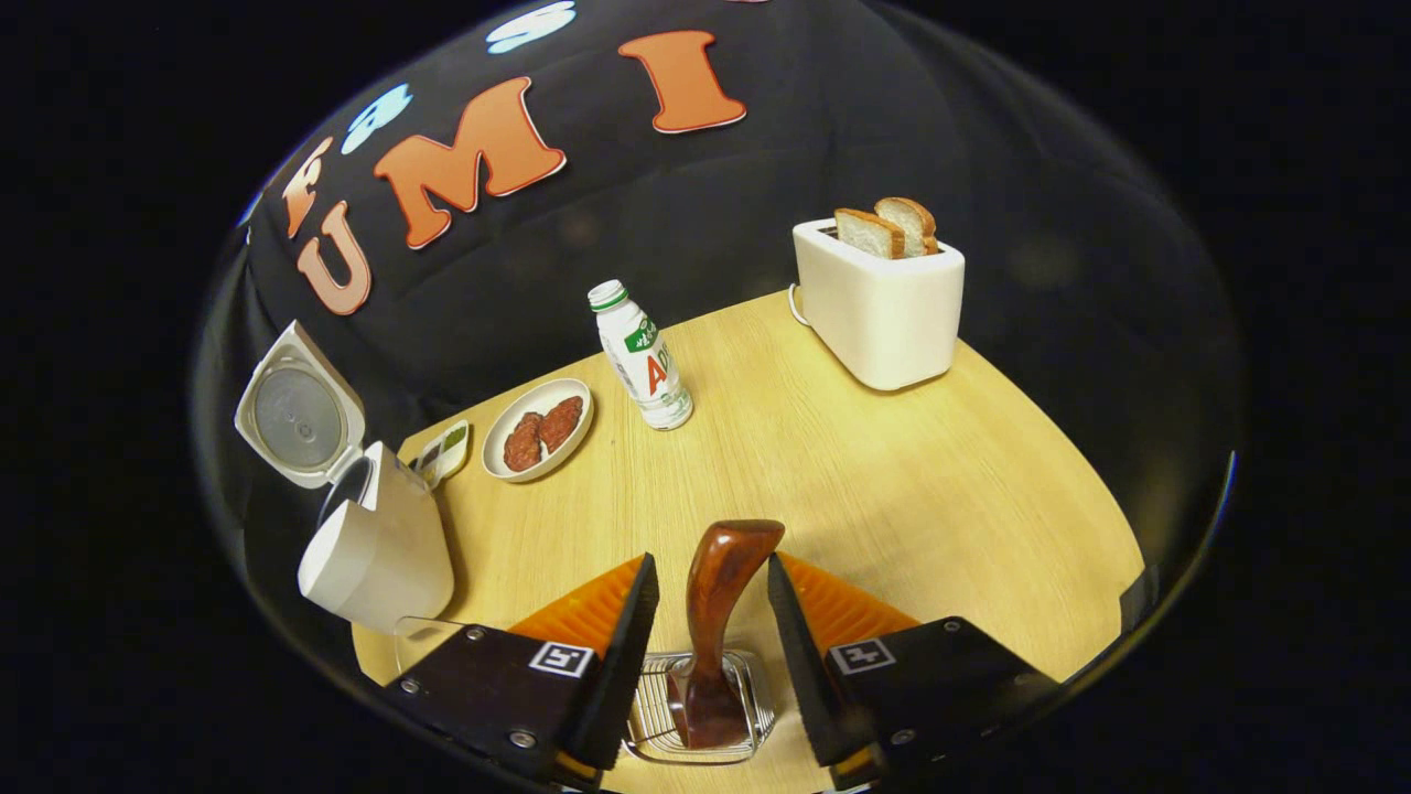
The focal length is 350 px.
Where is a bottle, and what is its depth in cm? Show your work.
Location: (643, 355)
Edge pixels: (615, 369), (664, 341)
Apparent span = sqrt((664 - 615)^2 + (369 - 341)^2) = 56 px
Actual span ≈ 5.9 cm
Distance from the camera = focal length * actual span / apparent span = 350 * 5.9 / 56 = 36.9 cm
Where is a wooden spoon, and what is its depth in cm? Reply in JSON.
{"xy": [714, 618], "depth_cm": 11.9}
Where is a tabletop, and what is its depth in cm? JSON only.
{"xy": [882, 474], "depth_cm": 28.2}
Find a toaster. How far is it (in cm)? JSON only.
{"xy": [882, 303], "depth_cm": 27.2}
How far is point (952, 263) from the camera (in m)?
0.239
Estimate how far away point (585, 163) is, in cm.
44.9
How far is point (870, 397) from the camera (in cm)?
35.3
